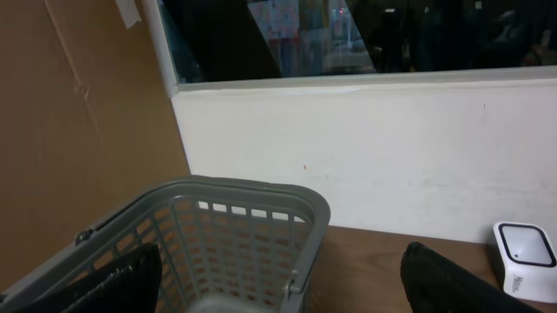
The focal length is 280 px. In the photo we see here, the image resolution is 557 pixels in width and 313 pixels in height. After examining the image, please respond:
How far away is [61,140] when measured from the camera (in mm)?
480

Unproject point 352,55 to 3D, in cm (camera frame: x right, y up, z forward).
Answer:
(15.7, 22.2, 61.3)

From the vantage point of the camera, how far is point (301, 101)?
0.62 meters

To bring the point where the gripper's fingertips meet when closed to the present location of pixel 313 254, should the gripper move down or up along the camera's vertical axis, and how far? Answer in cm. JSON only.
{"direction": "down", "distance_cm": 6.3}

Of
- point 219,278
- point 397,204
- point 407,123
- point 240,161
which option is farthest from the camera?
point 240,161

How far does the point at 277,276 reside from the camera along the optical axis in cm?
44.1

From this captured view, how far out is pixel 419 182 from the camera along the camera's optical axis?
61.4 centimetres

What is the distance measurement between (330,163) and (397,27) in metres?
0.32

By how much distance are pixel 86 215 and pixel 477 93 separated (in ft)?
2.50

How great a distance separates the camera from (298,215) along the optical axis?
14.90 inches

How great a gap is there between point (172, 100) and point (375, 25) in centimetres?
50.6

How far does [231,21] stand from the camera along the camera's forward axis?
25.87 inches

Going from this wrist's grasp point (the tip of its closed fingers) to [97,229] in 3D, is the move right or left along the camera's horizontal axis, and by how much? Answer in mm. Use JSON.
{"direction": "left", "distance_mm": 233}

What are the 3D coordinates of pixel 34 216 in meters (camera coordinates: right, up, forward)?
(-0.394, -0.095, 0.447)

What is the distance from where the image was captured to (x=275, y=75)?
679 mm

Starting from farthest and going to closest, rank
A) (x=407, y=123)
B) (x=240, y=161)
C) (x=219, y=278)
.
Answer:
(x=240, y=161) > (x=407, y=123) > (x=219, y=278)

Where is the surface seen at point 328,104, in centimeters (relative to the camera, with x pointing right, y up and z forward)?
(10.3, 11.2, 60.7)

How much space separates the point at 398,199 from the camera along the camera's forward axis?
646 mm

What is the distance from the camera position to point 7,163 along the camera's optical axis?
1.359ft

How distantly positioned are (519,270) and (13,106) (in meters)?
0.86

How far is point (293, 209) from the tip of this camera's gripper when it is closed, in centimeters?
29.1

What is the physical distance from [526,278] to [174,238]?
601 mm

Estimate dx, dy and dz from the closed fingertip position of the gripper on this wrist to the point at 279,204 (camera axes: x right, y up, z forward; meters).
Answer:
(0.000, -0.032, 0.296)

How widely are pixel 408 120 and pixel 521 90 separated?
0.19 meters

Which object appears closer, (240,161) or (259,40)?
(259,40)

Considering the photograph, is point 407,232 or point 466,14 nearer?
point 466,14
